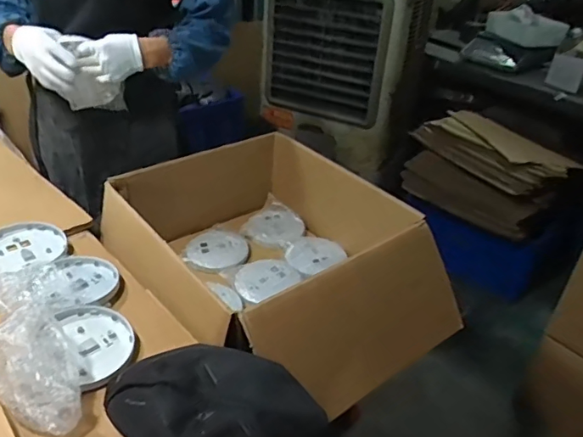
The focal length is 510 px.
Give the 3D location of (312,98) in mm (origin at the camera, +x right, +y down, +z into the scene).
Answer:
(85, -478, 2023)

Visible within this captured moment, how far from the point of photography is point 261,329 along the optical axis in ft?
2.313

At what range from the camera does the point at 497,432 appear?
125.3cm

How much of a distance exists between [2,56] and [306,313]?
785 mm

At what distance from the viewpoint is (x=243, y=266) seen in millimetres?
1056

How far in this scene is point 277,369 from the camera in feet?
2.047

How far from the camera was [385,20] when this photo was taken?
1.777m

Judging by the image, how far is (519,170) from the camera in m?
1.471

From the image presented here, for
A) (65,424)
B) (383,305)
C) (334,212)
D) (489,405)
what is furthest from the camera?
(489,405)

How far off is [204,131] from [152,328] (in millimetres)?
1304

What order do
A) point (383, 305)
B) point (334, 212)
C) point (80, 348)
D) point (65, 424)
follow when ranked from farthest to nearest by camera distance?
point (334, 212) > point (383, 305) > point (80, 348) > point (65, 424)

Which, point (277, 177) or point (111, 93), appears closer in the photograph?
point (111, 93)

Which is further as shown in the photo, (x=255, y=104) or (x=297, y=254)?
(x=255, y=104)

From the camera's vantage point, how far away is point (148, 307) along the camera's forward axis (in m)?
0.806

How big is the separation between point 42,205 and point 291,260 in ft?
1.696

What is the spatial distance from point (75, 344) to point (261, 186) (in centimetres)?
66.1

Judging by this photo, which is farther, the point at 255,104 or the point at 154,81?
the point at 255,104

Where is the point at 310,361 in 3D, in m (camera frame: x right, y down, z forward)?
(0.027, 0.206, 0.730)

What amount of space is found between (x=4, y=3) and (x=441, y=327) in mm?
1049

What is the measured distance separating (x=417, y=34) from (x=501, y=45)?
0.299 m

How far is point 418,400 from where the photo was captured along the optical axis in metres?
1.291

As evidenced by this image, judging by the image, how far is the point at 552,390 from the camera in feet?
3.922

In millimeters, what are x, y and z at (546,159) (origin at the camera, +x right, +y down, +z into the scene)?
(730, -170, 1455)
